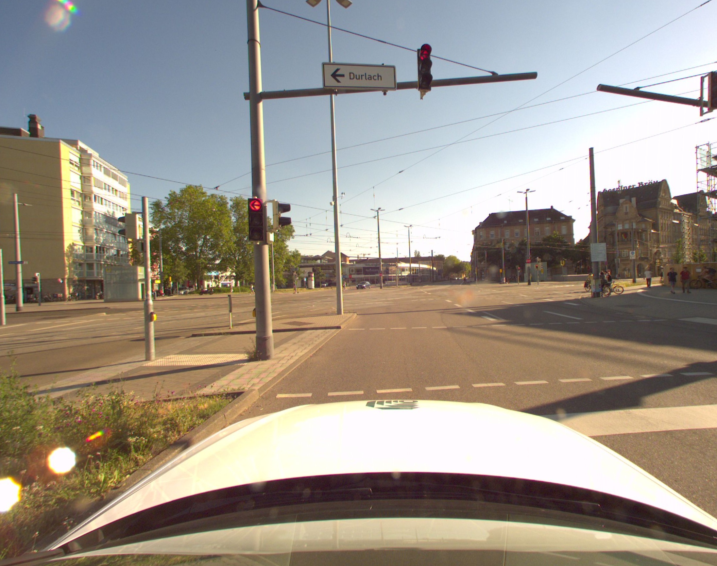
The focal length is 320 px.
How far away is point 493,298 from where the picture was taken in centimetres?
2261

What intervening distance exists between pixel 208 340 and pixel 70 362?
280cm

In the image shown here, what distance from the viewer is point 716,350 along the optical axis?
5.96 m

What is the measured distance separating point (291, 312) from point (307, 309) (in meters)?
1.45

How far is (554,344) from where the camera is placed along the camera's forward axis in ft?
23.0

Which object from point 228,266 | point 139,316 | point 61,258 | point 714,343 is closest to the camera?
point 714,343

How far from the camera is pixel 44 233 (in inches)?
1928

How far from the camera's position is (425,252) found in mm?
48452

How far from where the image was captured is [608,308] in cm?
1477

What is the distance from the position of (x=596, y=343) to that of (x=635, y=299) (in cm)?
1468

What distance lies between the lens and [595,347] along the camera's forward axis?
665 cm

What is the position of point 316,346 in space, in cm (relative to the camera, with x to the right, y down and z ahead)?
(-94, 149, 766)

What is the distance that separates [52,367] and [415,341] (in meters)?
7.90

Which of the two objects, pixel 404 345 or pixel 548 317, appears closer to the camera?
pixel 404 345

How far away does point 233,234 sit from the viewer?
2496 inches

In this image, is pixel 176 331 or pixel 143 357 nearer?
pixel 143 357

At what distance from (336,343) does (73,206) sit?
62209mm

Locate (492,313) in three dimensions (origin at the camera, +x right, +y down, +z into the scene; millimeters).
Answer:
(6239, 1371, 14121)

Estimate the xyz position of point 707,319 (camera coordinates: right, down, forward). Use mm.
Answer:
(12281, 1266, 10022)

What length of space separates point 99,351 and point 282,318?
6618 mm

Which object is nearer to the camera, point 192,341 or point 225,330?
point 192,341

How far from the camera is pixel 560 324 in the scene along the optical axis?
10.3m

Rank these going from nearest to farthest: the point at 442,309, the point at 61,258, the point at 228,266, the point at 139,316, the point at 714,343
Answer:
1. the point at 714,343
2. the point at 442,309
3. the point at 139,316
4. the point at 61,258
5. the point at 228,266
